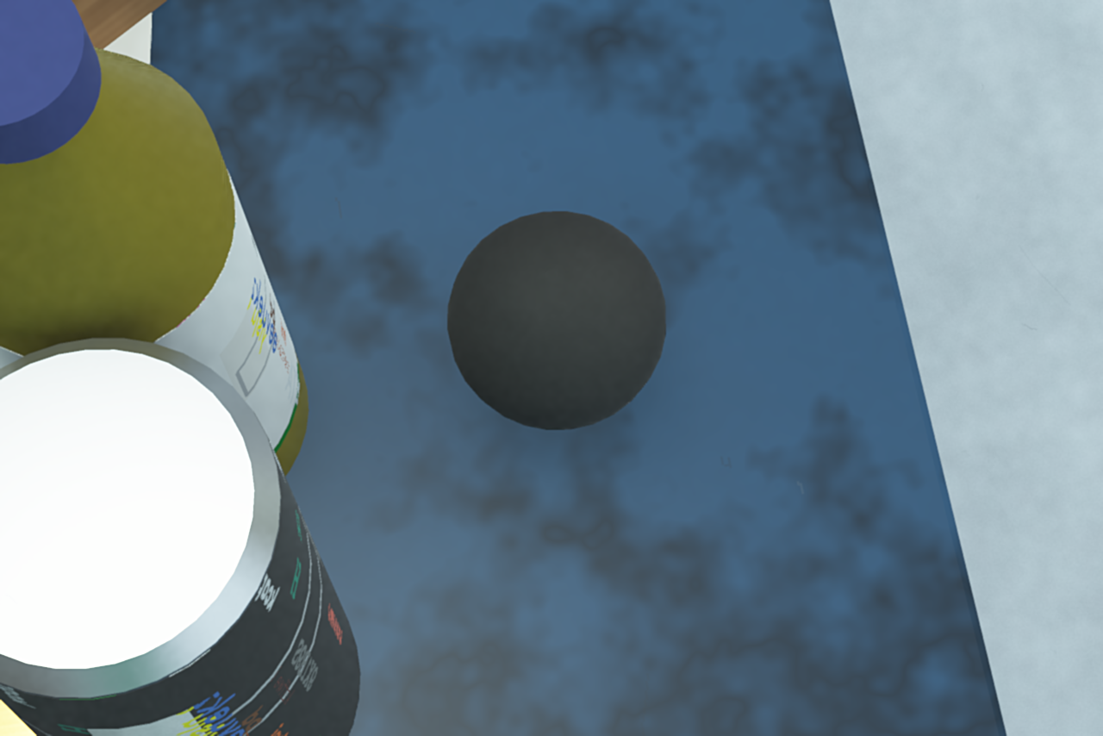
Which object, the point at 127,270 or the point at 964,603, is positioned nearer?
the point at 127,270

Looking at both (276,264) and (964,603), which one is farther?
(276,264)

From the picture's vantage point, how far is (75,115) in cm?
40.4

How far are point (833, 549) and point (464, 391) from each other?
0.09 metres

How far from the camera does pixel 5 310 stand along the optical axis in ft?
1.42

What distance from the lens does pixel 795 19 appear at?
1.920ft

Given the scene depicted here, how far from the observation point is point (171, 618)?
406mm

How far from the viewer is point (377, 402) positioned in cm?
55.2

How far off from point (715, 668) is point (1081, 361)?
0.81 m

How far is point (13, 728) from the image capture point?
0.52 m

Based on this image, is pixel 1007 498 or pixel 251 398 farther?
pixel 1007 498

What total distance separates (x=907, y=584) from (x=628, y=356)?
8.1cm

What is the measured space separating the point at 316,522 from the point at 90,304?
0.12 meters

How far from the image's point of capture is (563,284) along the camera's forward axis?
0.51m

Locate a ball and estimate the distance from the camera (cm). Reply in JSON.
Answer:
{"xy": [557, 320], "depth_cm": 50.7}

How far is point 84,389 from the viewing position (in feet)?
1.39

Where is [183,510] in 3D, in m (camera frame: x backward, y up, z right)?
(-0.414, -0.024, -0.063)

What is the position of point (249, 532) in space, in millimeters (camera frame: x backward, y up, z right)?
(-412, -28, -52)
